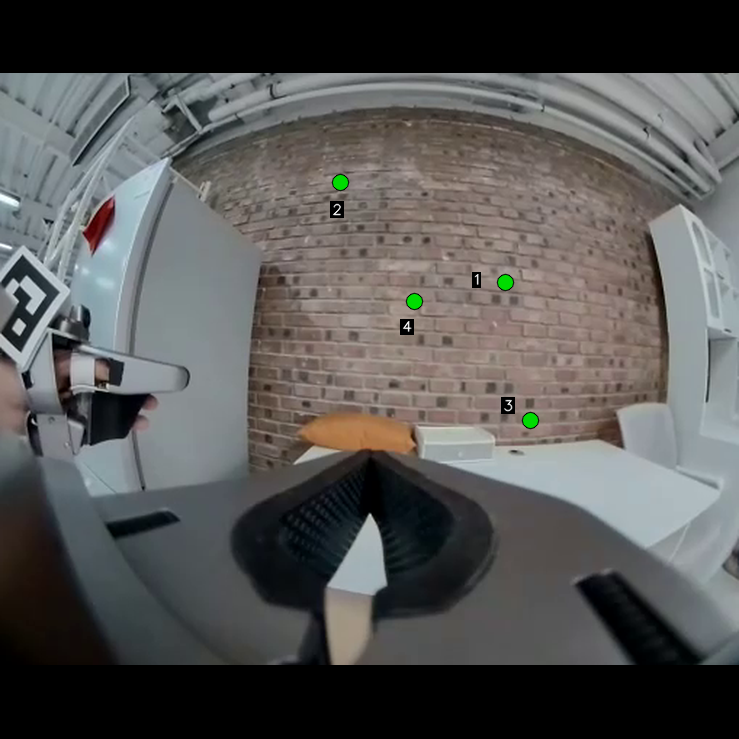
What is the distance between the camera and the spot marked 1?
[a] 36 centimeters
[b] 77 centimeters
b

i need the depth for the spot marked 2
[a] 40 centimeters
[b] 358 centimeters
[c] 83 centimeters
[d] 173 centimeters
c

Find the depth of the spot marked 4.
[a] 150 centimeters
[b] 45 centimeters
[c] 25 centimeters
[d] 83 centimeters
d

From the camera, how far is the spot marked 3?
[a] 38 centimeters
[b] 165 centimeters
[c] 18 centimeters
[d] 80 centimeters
d

